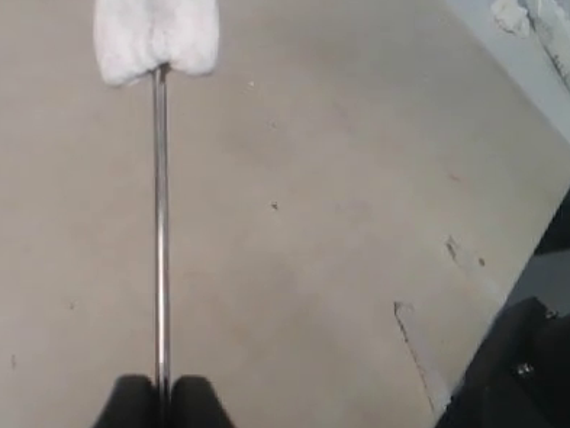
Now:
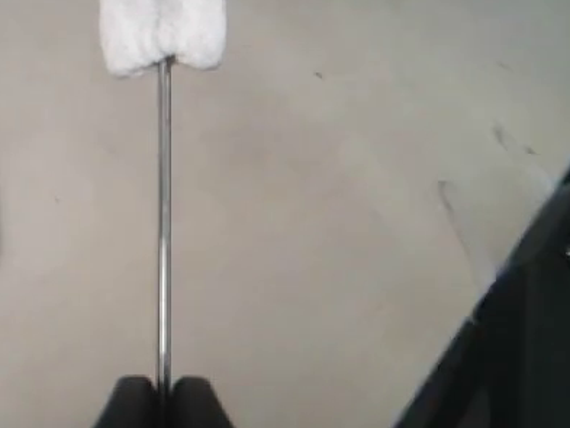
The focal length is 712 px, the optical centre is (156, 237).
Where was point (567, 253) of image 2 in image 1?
[519, 371]
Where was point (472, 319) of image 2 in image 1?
out of view
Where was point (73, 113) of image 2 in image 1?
[31, 271]
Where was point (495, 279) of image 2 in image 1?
[450, 400]
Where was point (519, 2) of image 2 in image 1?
[466, 111]
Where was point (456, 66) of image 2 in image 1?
[405, 182]
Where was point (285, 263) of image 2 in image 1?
[241, 406]
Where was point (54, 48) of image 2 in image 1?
[14, 205]
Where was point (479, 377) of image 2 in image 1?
out of view
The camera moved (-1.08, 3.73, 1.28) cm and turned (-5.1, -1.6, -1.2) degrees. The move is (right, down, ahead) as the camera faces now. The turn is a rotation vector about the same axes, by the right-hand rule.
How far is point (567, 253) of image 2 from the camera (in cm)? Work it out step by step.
Match in image 1: (519, 371)
Lens distortion: small
Without the rotation = (519, 371) rotated by (5.1, 1.6, 1.2) degrees = (537, 316)
Disparity in y = 316 - 253 = 63 px
Pixels from centre = 316 - 237 = 79 px
Depth = (focal length * move down - pixels from centre * move ahead) / disparity = (712 * 3.73 - 79 * 1.28) / 63 = (2655.76 - 101.12) / 63 = 2554.64 / 63 = 40.5 cm
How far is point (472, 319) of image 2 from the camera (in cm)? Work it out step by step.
Match in image 1: out of view, so can't triangulate
Estimated depth ~ 37.4 cm
